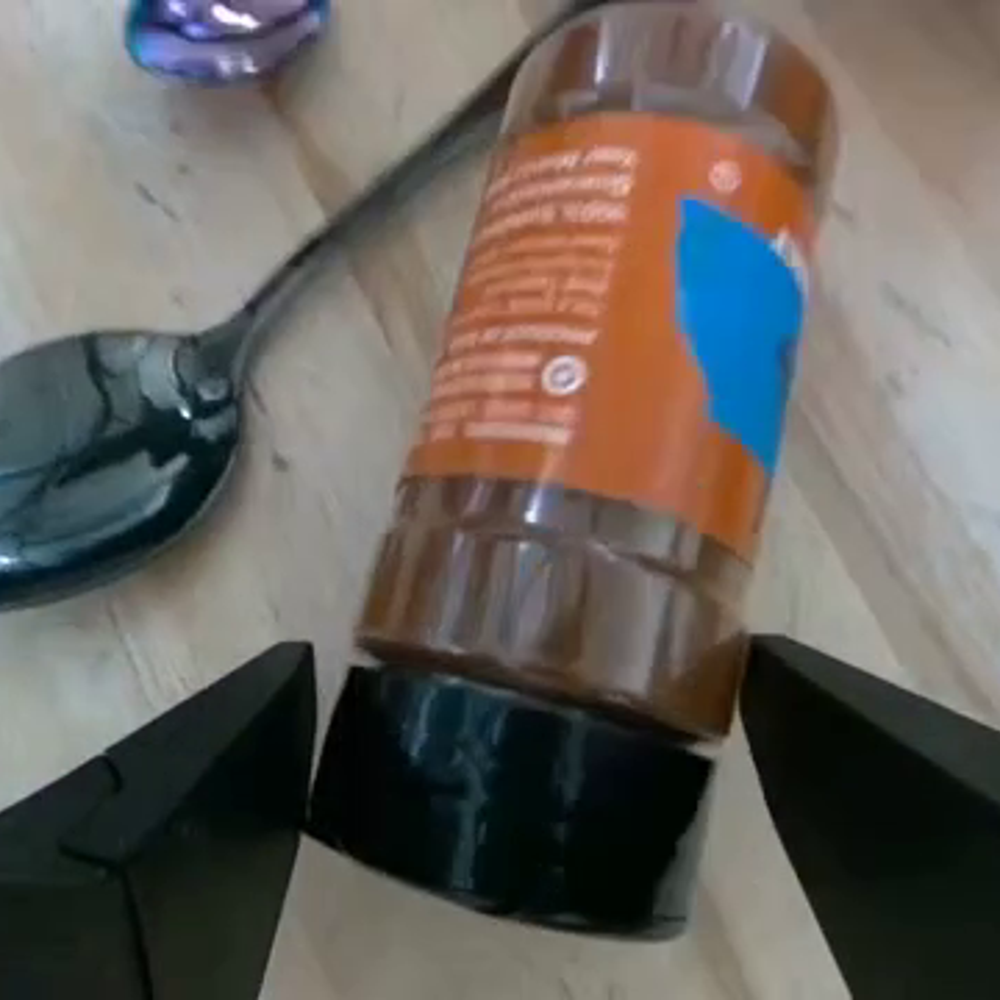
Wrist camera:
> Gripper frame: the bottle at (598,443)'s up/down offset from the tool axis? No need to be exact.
Up by 3 cm
